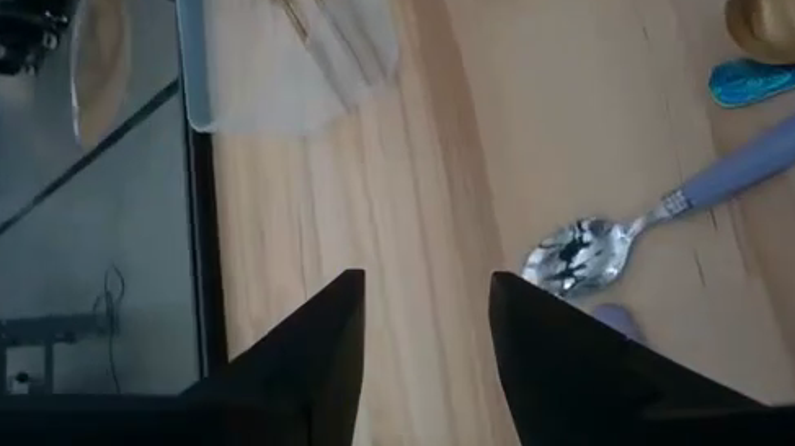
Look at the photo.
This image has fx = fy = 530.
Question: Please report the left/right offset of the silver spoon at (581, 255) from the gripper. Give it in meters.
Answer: Right 0.078 m

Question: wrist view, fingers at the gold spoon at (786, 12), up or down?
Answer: Up

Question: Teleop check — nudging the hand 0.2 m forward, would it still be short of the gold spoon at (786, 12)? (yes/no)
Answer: No

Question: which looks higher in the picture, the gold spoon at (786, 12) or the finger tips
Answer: The gold spoon at (786, 12)

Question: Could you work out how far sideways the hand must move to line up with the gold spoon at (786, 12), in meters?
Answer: Right 0.144 m

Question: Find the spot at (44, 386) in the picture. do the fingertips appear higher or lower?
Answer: Higher

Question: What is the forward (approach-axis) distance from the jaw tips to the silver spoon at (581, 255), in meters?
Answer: 0.125 m

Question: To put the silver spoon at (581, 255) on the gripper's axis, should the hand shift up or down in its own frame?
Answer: Down

